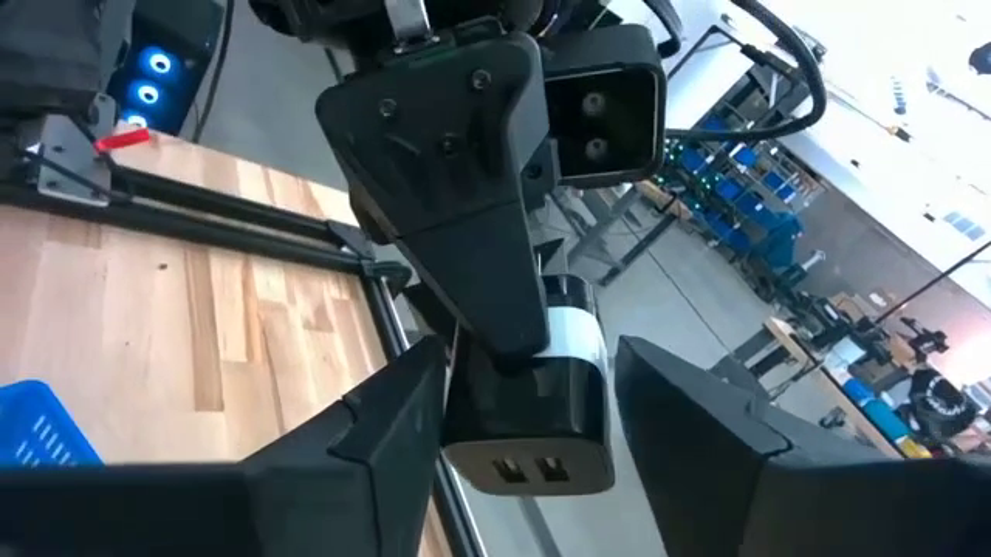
<question>If I push the blue basket seen at (x=42, y=440) from its left side, will it move toward the centre or away from the centre of the photo?</question>
<answer>toward the centre</answer>
<question>For a grab at the centre of this view, which way should the robot correct to get the blue basket seen at (x=42, y=440), left or right?</question>
<answer>left</answer>
